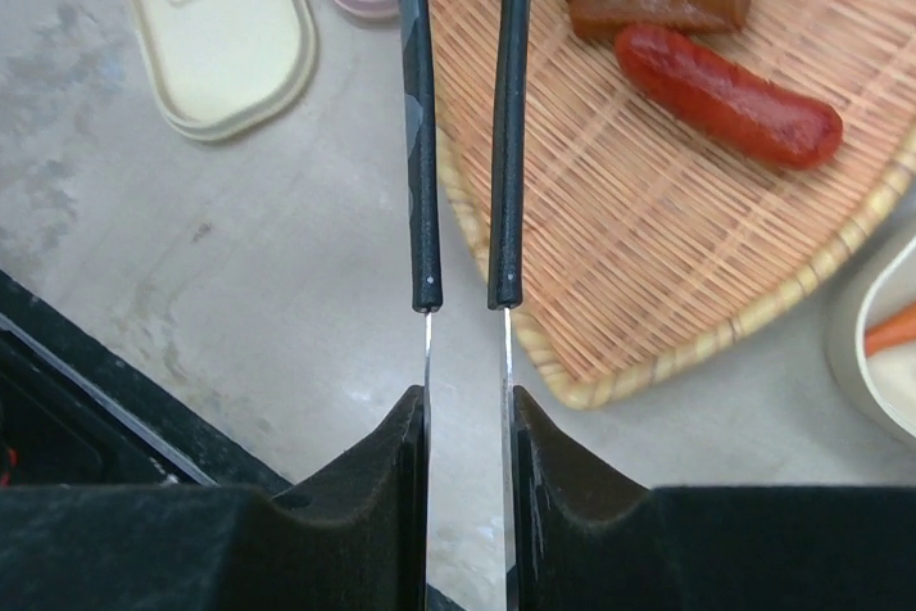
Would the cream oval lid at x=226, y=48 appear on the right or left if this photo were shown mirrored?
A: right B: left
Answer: A
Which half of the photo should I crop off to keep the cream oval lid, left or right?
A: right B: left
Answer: A
